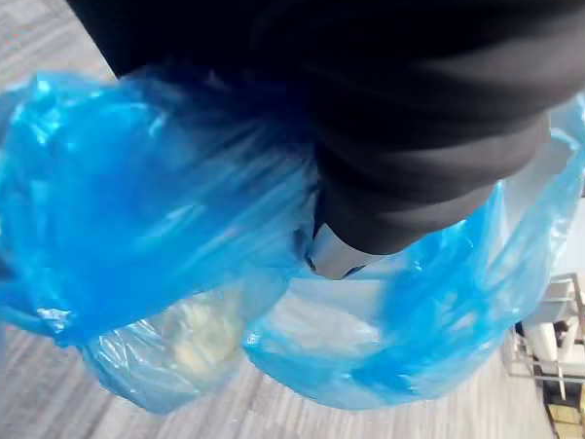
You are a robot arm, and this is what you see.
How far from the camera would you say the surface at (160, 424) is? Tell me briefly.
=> From where the picture was taken, the surface at (160, 424) is about 24 inches away.
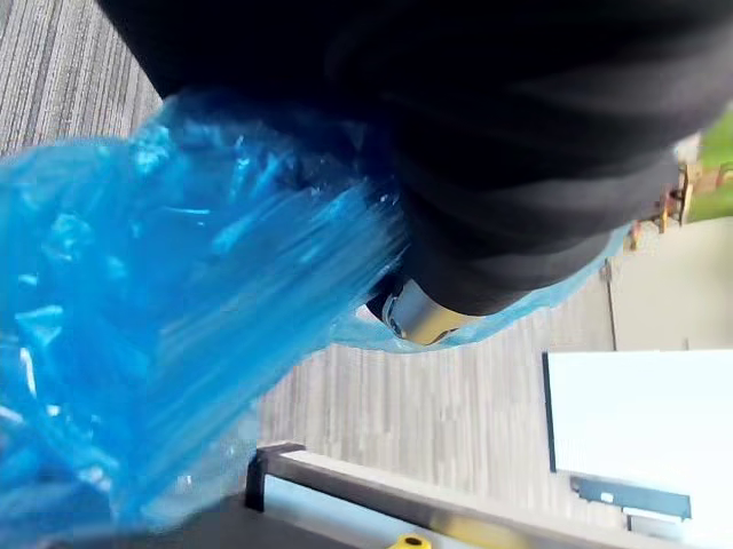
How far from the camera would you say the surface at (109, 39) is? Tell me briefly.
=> From where the picture was taken, the surface at (109, 39) is about 23 inches away.
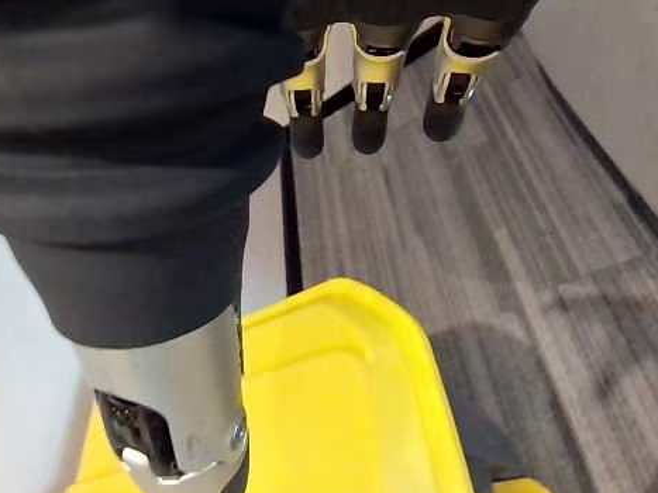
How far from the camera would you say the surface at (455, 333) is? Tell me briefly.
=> From where the picture was taken, the surface at (455, 333) is about 26 inches away.
